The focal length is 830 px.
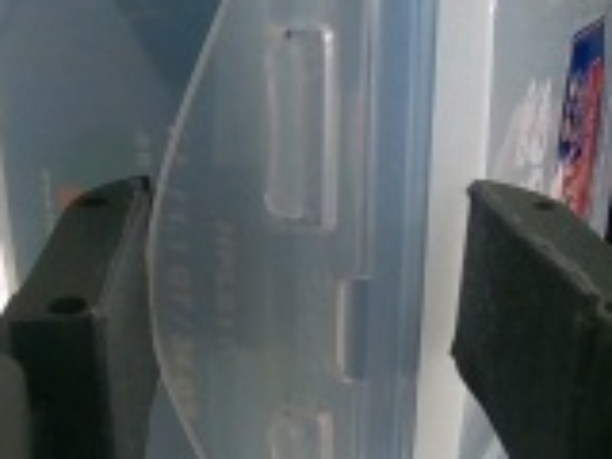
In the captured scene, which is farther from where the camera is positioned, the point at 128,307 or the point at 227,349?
the point at 227,349

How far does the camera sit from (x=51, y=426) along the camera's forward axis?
82 mm

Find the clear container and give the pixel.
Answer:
(365, 193)

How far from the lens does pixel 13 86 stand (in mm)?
140

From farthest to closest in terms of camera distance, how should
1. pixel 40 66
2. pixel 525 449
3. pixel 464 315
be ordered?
pixel 40 66 > pixel 464 315 > pixel 525 449

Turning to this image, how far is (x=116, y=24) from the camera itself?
0.13 meters

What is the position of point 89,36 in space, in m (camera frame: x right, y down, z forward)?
(-0.034, -0.030, 0.131)

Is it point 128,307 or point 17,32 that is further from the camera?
point 17,32

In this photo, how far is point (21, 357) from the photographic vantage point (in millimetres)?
80

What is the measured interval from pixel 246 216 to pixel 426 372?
3.5 cm

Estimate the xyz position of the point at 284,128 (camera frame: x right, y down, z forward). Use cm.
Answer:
(-0.3, -1.3, 11.0)

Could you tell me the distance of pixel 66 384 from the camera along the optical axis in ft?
0.27

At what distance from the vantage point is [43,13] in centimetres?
13.4

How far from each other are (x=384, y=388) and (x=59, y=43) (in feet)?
0.25

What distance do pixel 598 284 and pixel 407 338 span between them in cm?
3.5

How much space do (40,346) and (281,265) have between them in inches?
1.71

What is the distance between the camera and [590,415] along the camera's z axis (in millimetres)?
82

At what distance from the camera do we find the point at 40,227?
0.15m
